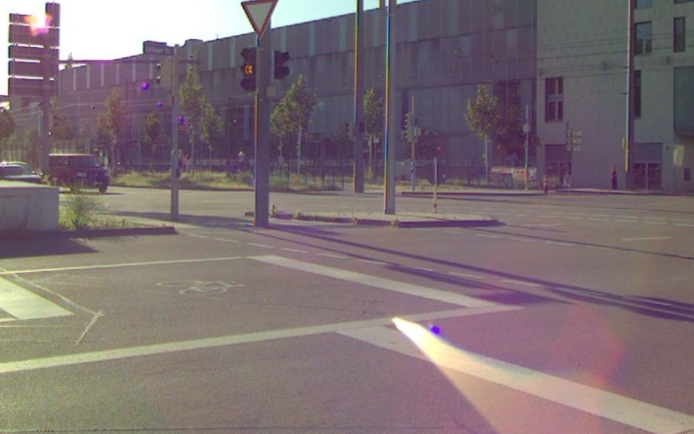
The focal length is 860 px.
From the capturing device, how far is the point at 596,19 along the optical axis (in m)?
72.1

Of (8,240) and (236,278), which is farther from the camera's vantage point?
(8,240)

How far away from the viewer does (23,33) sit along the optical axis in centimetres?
3092

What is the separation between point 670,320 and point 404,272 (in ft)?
10.0

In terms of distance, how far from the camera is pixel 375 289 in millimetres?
9013

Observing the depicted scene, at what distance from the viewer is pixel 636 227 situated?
17926 mm

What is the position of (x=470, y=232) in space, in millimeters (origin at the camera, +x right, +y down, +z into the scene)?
(2092, 229, 15490)

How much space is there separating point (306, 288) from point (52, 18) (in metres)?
26.5

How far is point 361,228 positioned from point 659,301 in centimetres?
669

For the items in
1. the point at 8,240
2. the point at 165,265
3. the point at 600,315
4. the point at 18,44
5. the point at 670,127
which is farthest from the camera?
the point at 670,127

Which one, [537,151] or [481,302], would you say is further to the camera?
[537,151]

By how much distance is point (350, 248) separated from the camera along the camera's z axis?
12.2 metres

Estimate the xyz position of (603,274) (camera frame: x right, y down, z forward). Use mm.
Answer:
(2972, 632, 10784)

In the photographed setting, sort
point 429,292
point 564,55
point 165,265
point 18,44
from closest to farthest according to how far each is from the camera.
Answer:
1. point 429,292
2. point 165,265
3. point 18,44
4. point 564,55

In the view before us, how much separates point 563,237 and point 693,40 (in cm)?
5759

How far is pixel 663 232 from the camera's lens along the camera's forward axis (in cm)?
1712

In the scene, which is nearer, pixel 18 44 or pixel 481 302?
pixel 481 302

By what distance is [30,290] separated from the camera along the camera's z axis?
7.98 m

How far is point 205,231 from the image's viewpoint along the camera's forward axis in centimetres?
1354

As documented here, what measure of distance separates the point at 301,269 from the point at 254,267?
548 mm

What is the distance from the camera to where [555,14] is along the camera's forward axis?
7478 cm

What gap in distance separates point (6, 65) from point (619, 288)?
88.1ft

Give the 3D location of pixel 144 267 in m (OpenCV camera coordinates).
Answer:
(-2.32, 0.56, 9.66)
